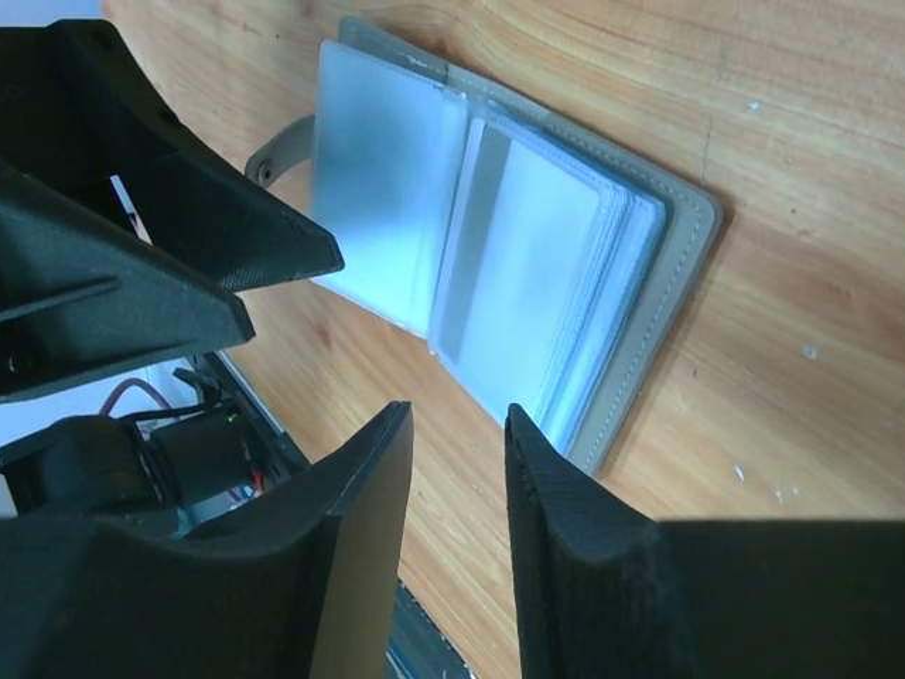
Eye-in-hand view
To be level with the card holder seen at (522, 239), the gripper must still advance 6 centimetres.
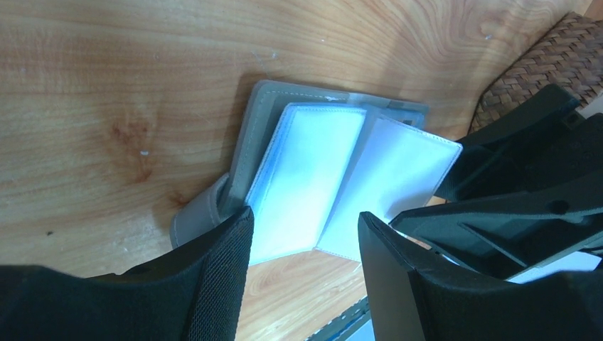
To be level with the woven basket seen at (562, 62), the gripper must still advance 20 centimetres.
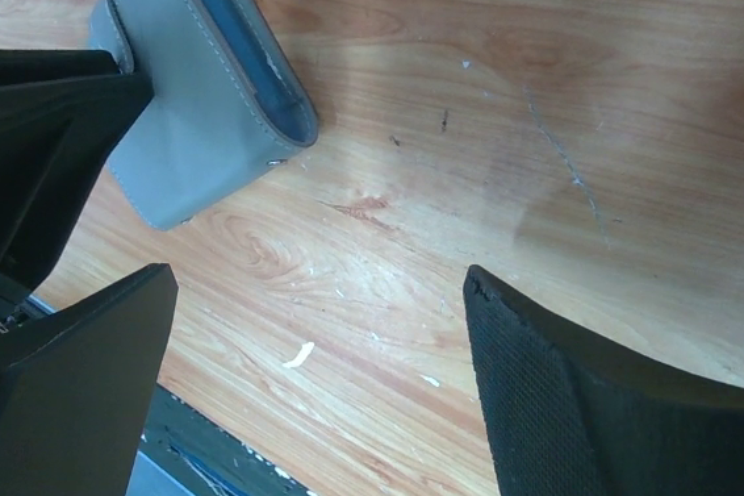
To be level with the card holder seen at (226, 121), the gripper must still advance 5 centimetres.
